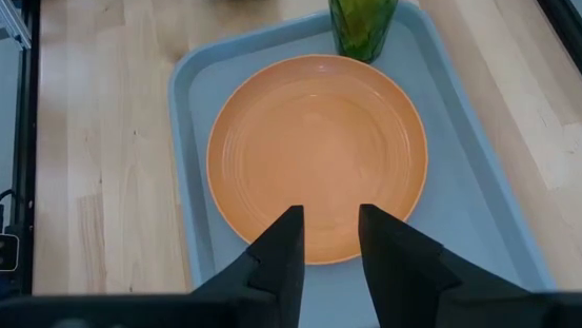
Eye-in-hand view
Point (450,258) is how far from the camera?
~7.0 cm

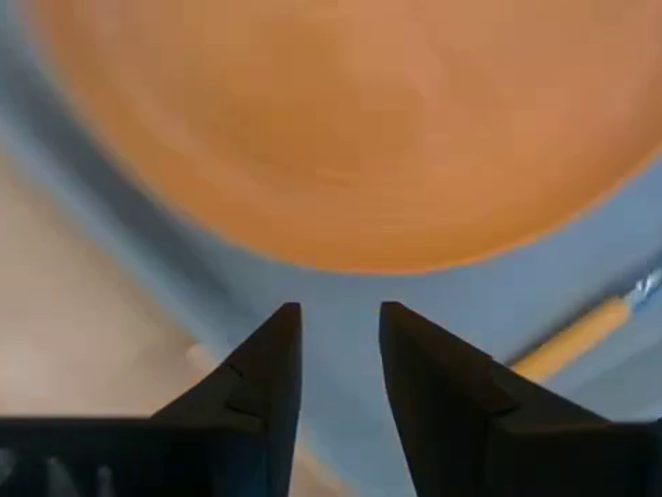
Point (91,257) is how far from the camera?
~19.7 cm

